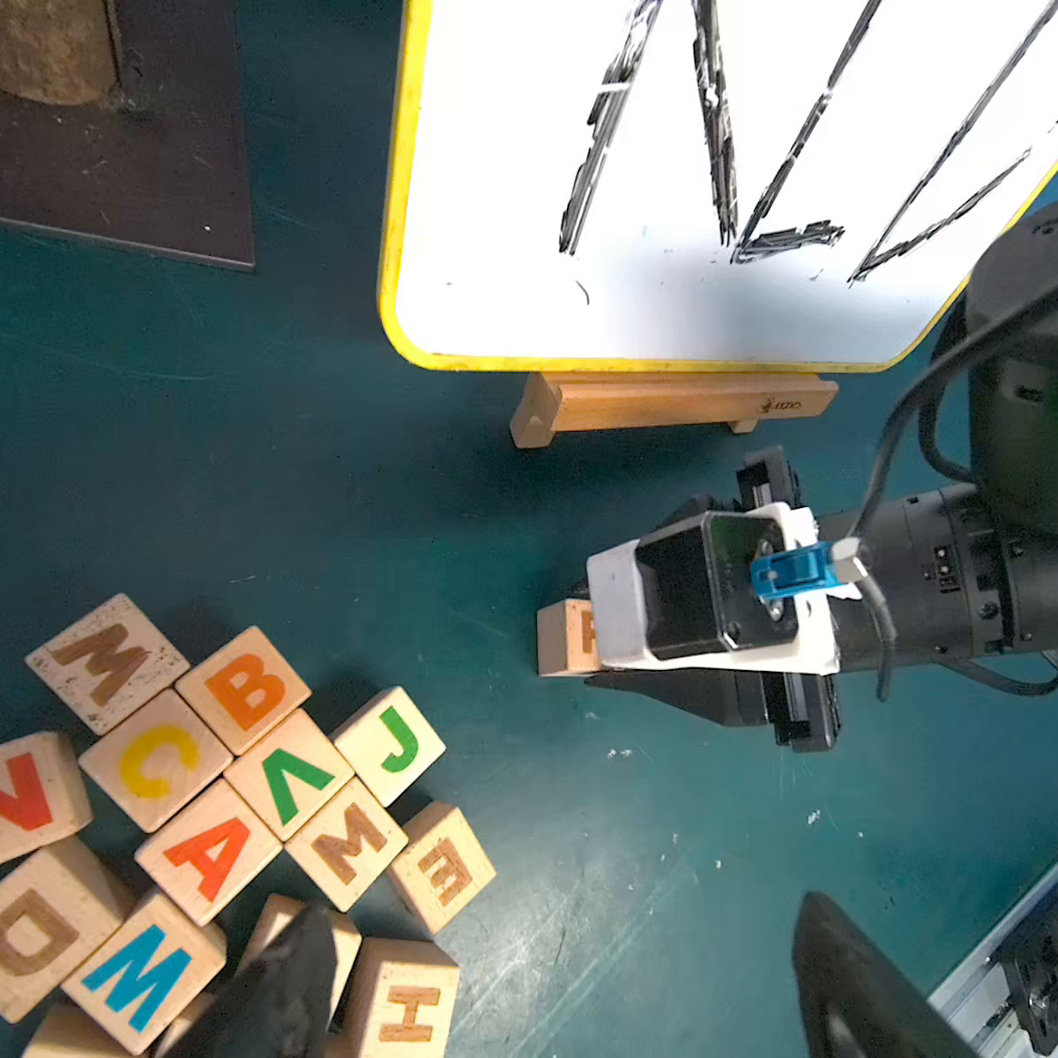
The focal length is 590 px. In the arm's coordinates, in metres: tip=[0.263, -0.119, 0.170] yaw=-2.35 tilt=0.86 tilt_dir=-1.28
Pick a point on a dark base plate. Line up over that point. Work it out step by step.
Dark base plate: pixel (1, 158)
Going straight down, the gripper lands at: (380, 821)
Error right in the image: about -0.142 m
Error up in the image: about 0.214 m
Image right, in the arm's axes = (cos(yaw), sin(yaw)) = (cos(-2.35), sin(-2.35)) = (-0.703, -0.711)
Image up, in the arm's axes = (-sin(yaw), cos(yaw)) = (0.711, -0.703)
Move = error right * image right + error up * image up = -0.142 * (-0.703, -0.711) + 0.214 * (0.711, -0.703) = (0.252, -0.049) m
New position = tip + move = (0.263, -0.119) + (0.252, -0.049) = (0.515, -0.168) m
Distance to move = sqrt(0.252^2 + (-0.049)^2) = 0.257 m
Already lined up (within 0.02 m)? 0.257 >= 0.02, so no
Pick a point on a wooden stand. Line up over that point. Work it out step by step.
Wooden stand: pixel (669, 405)
Going straight down, the gripper lands at: (380, 821)
Error right in the image: about 0.117 m
Error up in the image: about 0.168 m
Image right, in the arm's axes = (cos(yaw), sin(yaw)) = (cos(-2.35), sin(-2.35)) = (-0.703, -0.711)
Image up, in the arm's axes = (-sin(yaw), cos(yaw)) = (0.711, -0.703)
Move = error right * image right + error up * image up = 0.117 * (-0.703, -0.711) + 0.168 * (0.711, -0.703) = (0.037, -0.201) m
New position = tip + move = (0.263, -0.119) + (0.037, -0.201) = (0.300, -0.320) m
Distance to move = sqrt(0.037^2 + (-0.201)^2) = 0.204 m
Already lined up (within 0.02 m)? 0.204 >= 0.02, so no
